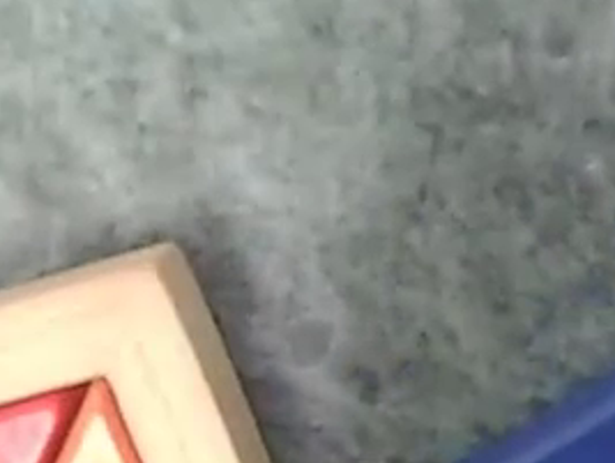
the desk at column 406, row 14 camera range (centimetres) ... 11.8
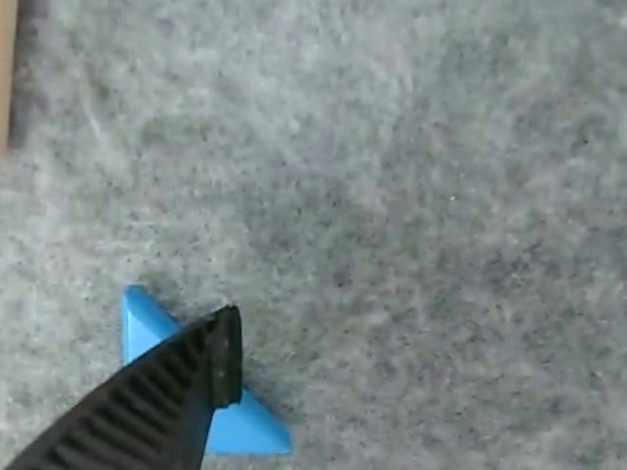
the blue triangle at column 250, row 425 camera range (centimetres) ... 13.3
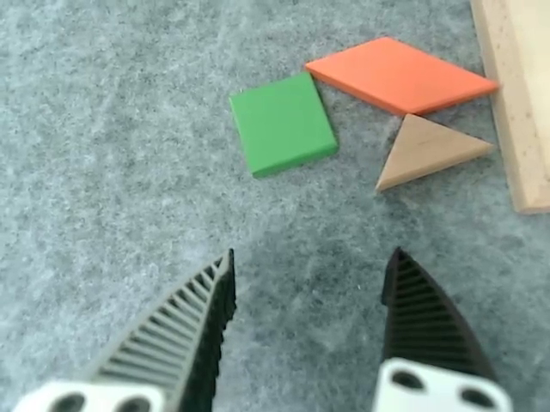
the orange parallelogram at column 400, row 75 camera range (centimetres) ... 14.7
